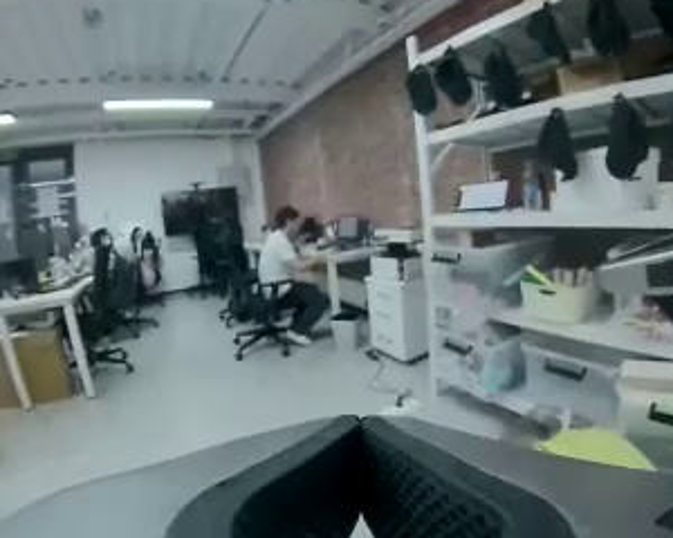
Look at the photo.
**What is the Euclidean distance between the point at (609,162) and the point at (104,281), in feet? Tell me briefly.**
~10.0ft

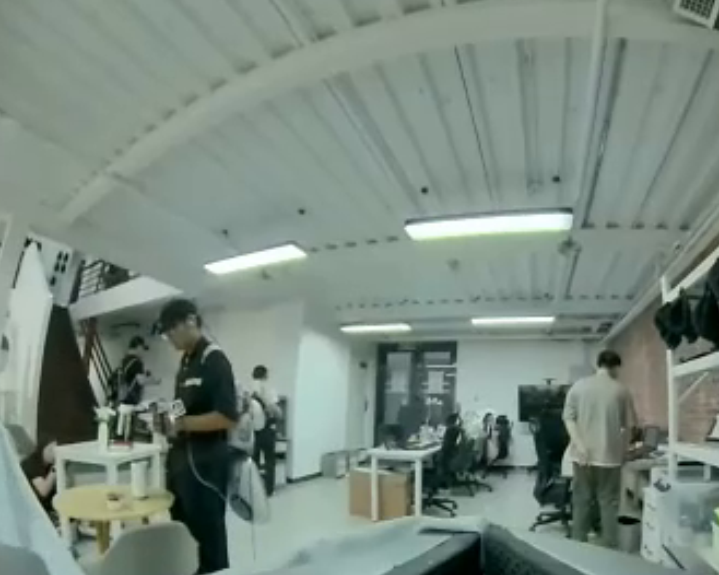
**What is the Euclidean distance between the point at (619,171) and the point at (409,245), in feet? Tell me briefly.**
~6.8ft

